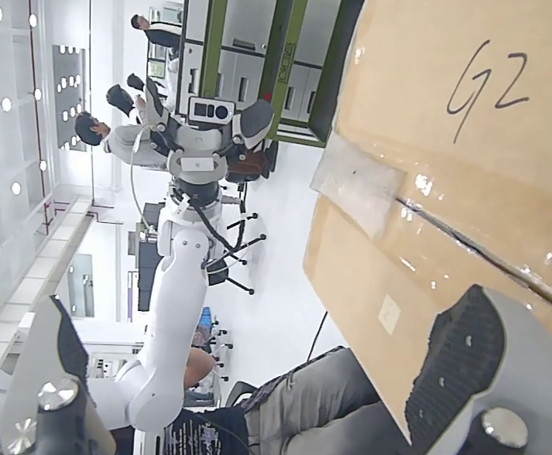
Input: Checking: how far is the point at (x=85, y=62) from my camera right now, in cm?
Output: ~602.6 cm.
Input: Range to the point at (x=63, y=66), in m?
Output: ~5.984 m.
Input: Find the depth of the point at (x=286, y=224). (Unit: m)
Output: ~2.789 m.
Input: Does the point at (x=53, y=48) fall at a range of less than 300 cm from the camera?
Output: No.
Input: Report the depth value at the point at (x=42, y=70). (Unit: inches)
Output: ~234.4 in.
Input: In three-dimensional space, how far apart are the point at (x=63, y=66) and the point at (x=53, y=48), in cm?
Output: ~29.8 cm.
